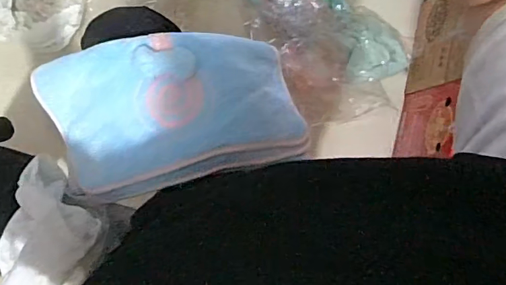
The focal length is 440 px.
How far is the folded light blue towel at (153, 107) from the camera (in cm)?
54.4
